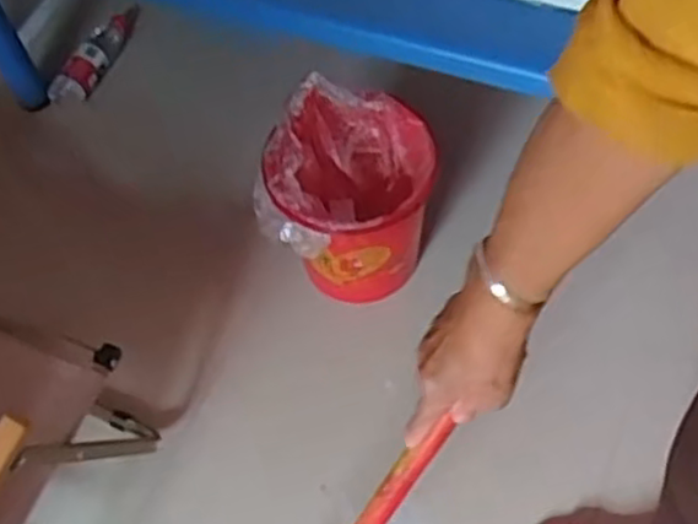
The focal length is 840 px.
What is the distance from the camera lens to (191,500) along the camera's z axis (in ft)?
3.987

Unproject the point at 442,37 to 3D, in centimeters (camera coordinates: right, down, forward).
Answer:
(11.0, -26.5, 99.1)

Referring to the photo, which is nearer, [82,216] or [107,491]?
[107,491]

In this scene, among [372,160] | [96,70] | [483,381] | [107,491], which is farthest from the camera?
[96,70]

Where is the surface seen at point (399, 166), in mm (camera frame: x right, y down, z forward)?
(79, -150, 1315)

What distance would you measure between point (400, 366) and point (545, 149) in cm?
89.0

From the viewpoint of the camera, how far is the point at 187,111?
1.646 m

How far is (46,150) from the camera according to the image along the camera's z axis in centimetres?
160.9

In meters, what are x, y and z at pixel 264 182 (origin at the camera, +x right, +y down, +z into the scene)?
(-0.118, -0.111, 1.171)

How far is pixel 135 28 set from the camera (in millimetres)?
1596

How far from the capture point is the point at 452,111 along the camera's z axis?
55.89 inches

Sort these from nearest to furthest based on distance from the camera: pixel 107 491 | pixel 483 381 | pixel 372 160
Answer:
pixel 483 381, pixel 107 491, pixel 372 160

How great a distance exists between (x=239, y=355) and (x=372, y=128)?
413 mm

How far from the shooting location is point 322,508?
4.059 feet

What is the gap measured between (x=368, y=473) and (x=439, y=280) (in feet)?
1.097

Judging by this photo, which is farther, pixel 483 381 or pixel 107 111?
pixel 107 111

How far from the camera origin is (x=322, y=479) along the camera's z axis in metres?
1.254

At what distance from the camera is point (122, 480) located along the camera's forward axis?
3.930ft

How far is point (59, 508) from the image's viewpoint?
1143 mm

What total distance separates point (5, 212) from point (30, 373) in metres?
0.715

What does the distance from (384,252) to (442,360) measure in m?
0.656

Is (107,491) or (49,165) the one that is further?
(49,165)

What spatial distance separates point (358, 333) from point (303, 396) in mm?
135
